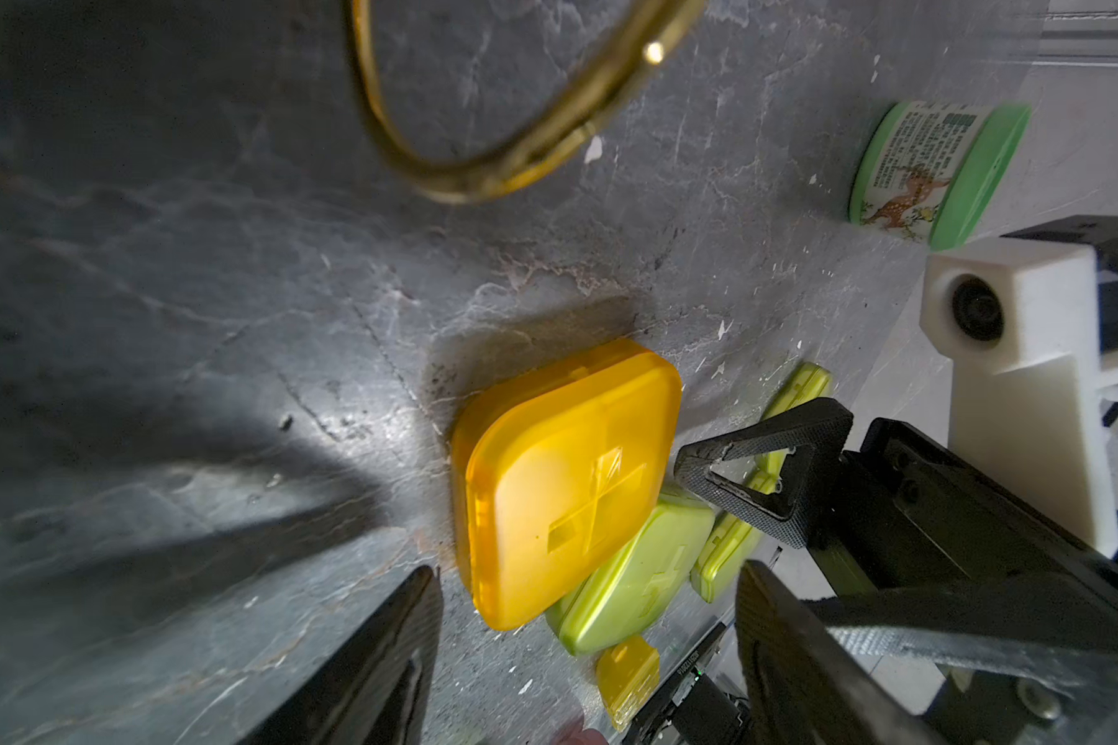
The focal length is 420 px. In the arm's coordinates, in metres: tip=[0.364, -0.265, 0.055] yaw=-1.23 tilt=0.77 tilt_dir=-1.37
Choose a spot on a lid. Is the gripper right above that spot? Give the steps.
Lid: at (562, 438)
Where the gripper would land: (540, 540)
Error right in the picture ≈ 0.009 m
Error up in the picture ≈ 0.026 m
Picture right, in the arm's axes = (cos(yaw), sin(yaw)) = (cos(-1.23), sin(-1.23)) = (0.334, -0.942)
Picture up, in the arm's axes = (-sin(yaw), cos(yaw)) = (0.942, 0.334)
Move = error right · picture right + error up · picture up = 0.009 · (0.334, -0.942) + 0.026 · (0.942, 0.334) = (0.027, 0.000) m
Goal = tip + move = (0.364, -0.265) + (0.027, 0.000) = (0.391, -0.265) m
Distance to move = √(0.027² + 0.000²) = 0.027 m
Lined up (within 0.02 m)? 0.027 ≥ 0.02, so no
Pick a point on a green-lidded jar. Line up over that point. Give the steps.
Green-lidded jar: at (939, 151)
Where the gripper would land: (540, 540)
Error right in the picture ≈ 0.227 m
Error up in the picture ≈ 0.065 m
Picture right, in the arm's axes = (cos(yaw), sin(yaw)) = (cos(-1.23), sin(-1.23)) = (0.334, -0.942)
Picture up, in the arm's axes = (-sin(yaw), cos(yaw)) = (0.942, 0.334)
Move = error right · picture right + error up · picture up = 0.227 · (0.334, -0.942) + 0.065 · (0.942, 0.334) = (0.137, -0.192) m
Goal = tip + move = (0.364, -0.265) + (0.137, -0.192) = (0.501, -0.457) m
Distance to move = √(0.137² + (-0.192)²) = 0.236 m
Lined up before moving (within 0.02 m)? 0.236 ≥ 0.02, so no
